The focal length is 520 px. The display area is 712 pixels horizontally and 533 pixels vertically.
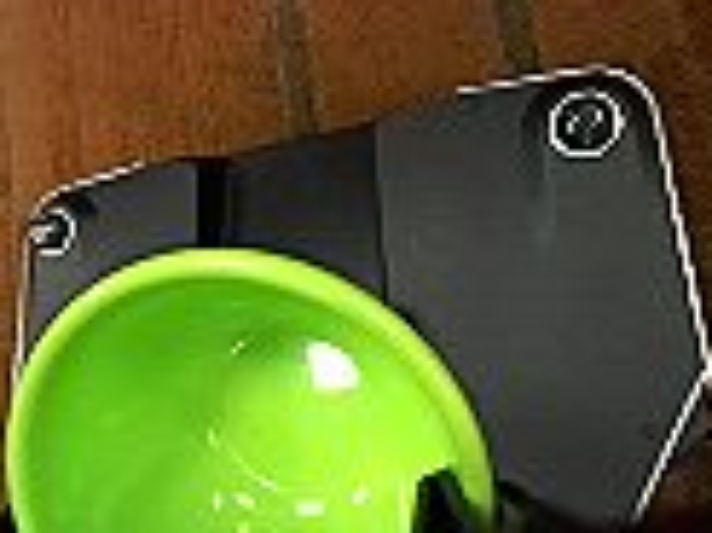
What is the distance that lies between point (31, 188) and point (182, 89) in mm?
345

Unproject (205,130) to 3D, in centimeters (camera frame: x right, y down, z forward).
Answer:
(-23.7, -21.7, 85.1)

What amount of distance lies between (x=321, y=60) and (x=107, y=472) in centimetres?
73.5

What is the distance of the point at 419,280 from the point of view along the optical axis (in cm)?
44.3

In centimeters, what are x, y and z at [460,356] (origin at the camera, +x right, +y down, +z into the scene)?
(8.6, 7.4, 42.5)

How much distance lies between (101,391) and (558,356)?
1.094 feet

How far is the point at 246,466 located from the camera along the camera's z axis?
16.3 cm

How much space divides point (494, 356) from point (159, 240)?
0.353m

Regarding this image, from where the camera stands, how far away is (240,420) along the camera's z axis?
16.4 centimetres

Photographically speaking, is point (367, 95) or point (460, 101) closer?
point (460, 101)

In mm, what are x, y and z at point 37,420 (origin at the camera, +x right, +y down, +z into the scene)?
(-80, 39, 139)

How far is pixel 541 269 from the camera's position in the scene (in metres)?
0.409

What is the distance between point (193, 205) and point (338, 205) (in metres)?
0.147

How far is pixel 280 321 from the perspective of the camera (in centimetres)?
15.5

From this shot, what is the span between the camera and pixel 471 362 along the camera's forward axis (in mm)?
420

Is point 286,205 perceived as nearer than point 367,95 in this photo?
Yes

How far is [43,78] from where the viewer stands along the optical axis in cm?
97.8

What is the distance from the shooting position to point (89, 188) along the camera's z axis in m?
0.597

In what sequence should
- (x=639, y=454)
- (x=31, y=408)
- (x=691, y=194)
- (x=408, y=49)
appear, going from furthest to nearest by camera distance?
(x=408, y=49), (x=691, y=194), (x=639, y=454), (x=31, y=408)

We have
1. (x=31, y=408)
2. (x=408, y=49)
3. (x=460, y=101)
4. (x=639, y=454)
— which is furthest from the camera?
(x=408, y=49)

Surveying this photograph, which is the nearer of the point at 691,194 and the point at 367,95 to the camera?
the point at 691,194

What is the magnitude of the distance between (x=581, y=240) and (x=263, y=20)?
64.5cm

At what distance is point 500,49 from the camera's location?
0.693m
